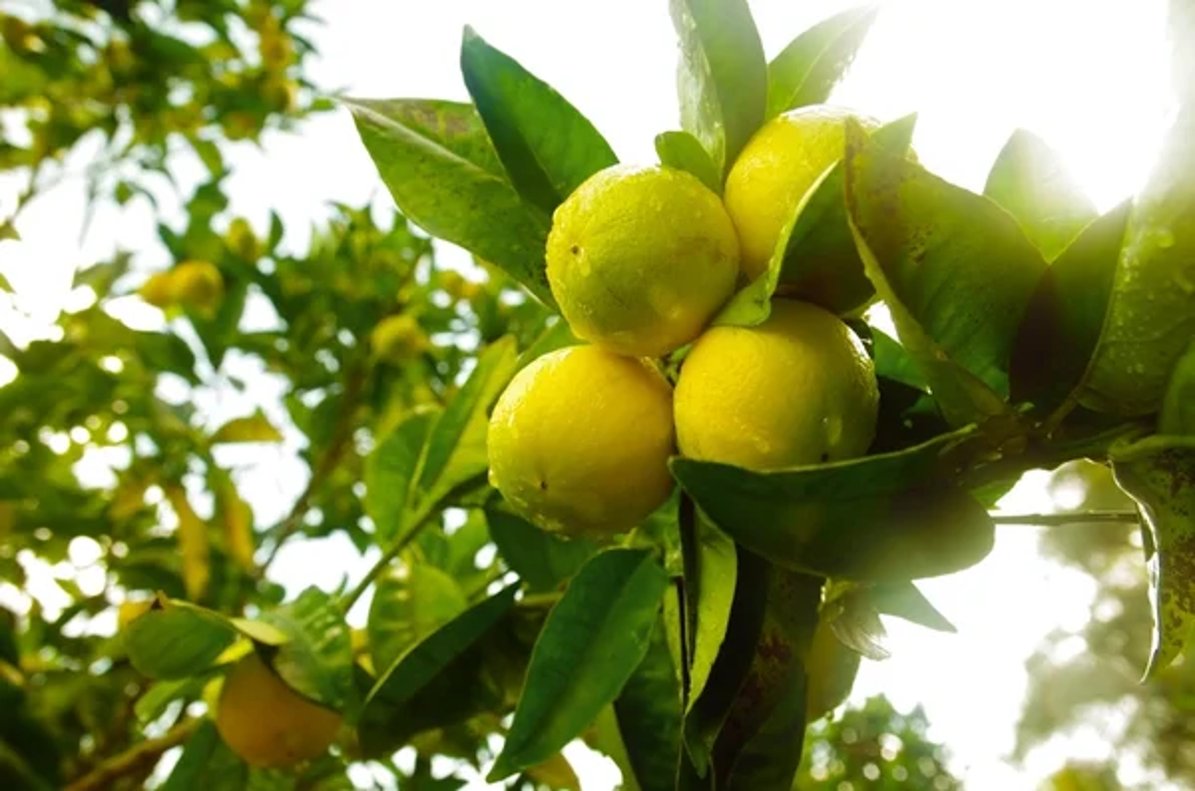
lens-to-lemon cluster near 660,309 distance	18 inches.
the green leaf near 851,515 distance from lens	16 inches.
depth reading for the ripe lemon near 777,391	17 inches.
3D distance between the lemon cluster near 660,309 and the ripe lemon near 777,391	2 inches.
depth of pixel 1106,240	16 inches.
